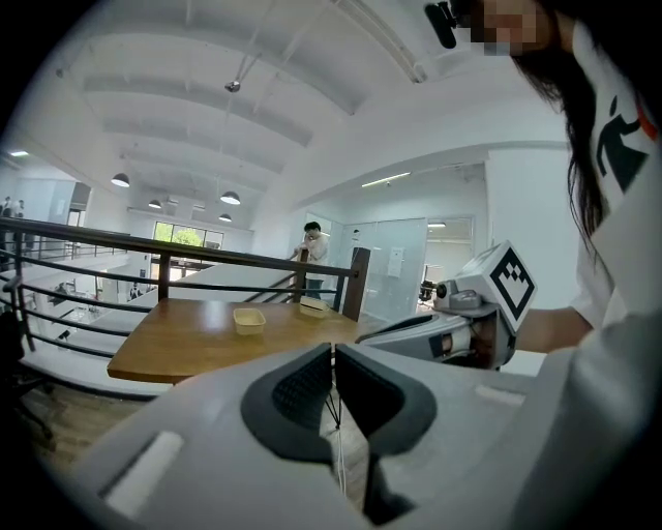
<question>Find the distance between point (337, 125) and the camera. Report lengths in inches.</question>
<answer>That's 84.1 in.</answer>
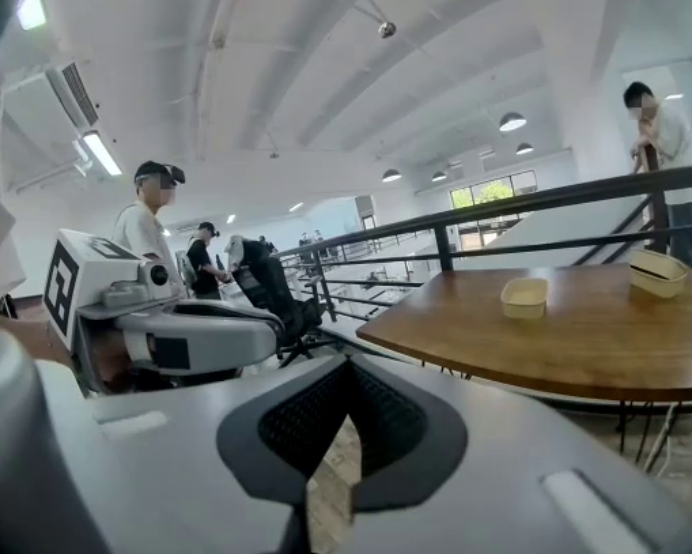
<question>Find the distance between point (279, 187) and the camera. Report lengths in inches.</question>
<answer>That's 179.4 in.</answer>
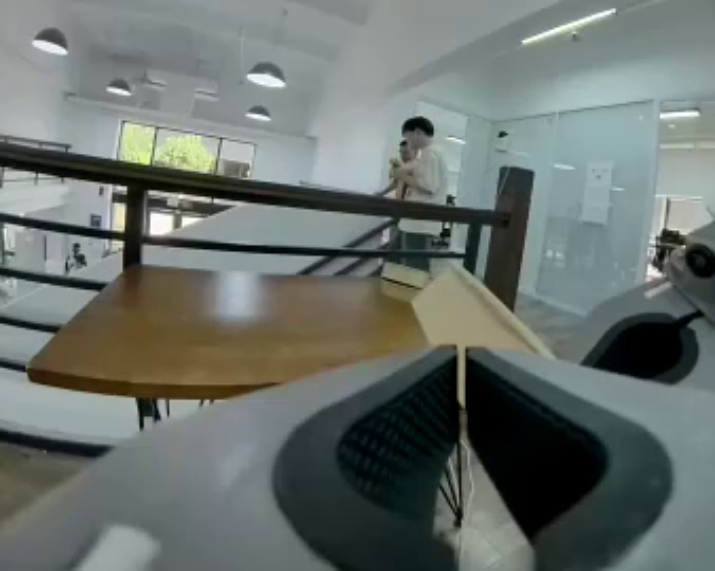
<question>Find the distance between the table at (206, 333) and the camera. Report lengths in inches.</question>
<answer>That's 26.1 in.</answer>
